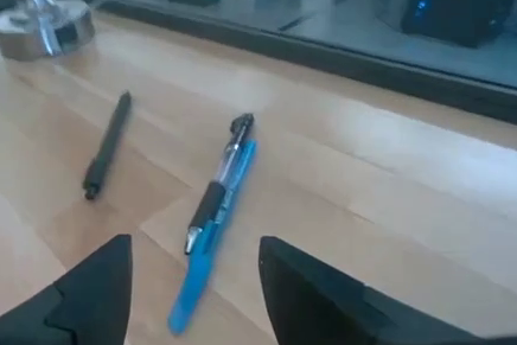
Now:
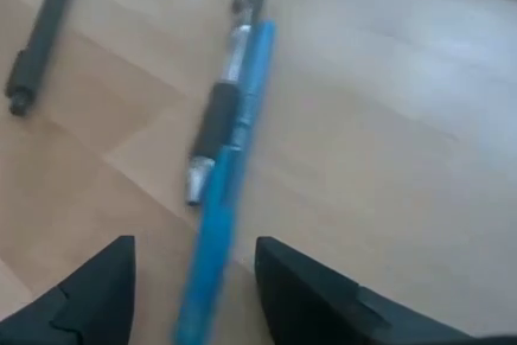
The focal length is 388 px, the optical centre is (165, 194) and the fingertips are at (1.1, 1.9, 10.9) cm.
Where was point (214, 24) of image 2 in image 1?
[217, 141]
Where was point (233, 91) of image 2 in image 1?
[220, 187]
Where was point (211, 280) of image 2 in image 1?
[194, 296]
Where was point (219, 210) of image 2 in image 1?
[203, 257]
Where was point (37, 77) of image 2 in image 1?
[101, 177]
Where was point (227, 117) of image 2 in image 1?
[215, 203]
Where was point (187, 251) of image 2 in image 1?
[180, 279]
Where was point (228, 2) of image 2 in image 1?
[229, 128]
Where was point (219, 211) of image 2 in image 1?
[202, 258]
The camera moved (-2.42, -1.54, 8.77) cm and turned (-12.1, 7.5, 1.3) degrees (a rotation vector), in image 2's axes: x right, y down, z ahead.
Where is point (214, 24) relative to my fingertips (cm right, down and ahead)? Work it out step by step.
Match in image 1: (217, 141)
Lens distortion: small
With the camera's turn undone = (217, 141) rotated by (12.1, -7.5, -1.3) degrees = (165, 54)
Shift in x = 165 − 214 = -49 px
Pixels from centre = 165 − 165 = 0 px
Depth = (focal length × move right − pixels from centre × move ahead) / shift = (388 × (-2.42) − 0 × 8.77) / (-49) = (-938.96 − 0) / (-49) = -938.96 / (-49) = 19.2 cm
Right of the camera = (x − centre x) × depth / focal length = (214 − 165) × 19.2 / 388 = 2.4 cm
Down from the camera = (y − centre y) × depth / focal length = (24 − 194) × 19.2 / 388 = -8.4 cm
Offset = (right, down, depth) − fingertips = (2.4, -8.4, 19.2) − (1.1, 1.9, 10.9) = (1.3, -10.3, 8.3) cm
Between the fingers? no
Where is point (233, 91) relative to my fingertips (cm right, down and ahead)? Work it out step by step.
Match in image 1: (220, 187)
Lens distortion: small
With the camera's turn undone = (220, 187) rotated by (12.1, -7.5, -1.3) degrees = (168, 103)
Shift in x = 168 − 233 = -65 px
Pixels from centre = 168 − 165 = 3 px
Depth = (focal length × move right − pixels from centre × move ahead) / shift = (388 × (-2.42) − 3 × 8.77) / (-65) = (-938.96 − 26.31) / (-65) = -965.27 / (-65) = 14.9 cm
Right of the camera = (x − centre x) × depth / focal length = (233 − 165) × 14.9 / 388 = 2.6 cm
Down from the camera = (y − centre y) × depth / focal length = (91 − 194) × 14.9 / 388 = -4.0 cm
Offset = (right, down, depth) − fingertips = (2.6, -4.0, 14.9) − (1.1, 1.9, 10.9) = (1.5, -5.9, 4.0) cm
Between the fingers? no
